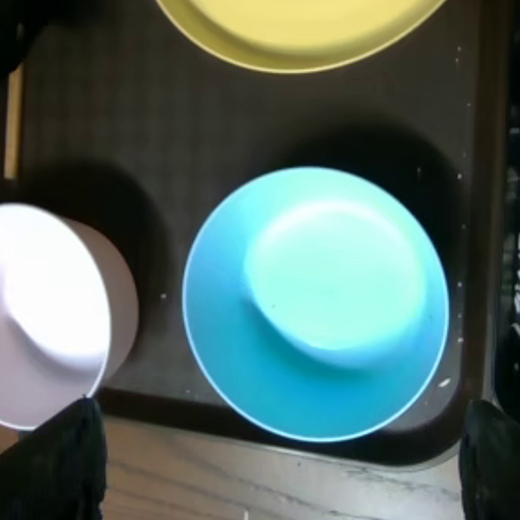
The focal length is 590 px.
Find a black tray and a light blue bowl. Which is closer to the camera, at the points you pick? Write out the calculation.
Black tray: pixel (157, 124), depth ≈ 33.0 cm
Light blue bowl: pixel (314, 283), depth ≈ 29.9 cm
Comparison: 29.9 < 33.0
Closer: light blue bowl
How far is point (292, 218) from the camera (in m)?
0.30
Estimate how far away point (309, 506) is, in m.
0.32
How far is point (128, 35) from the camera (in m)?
0.33
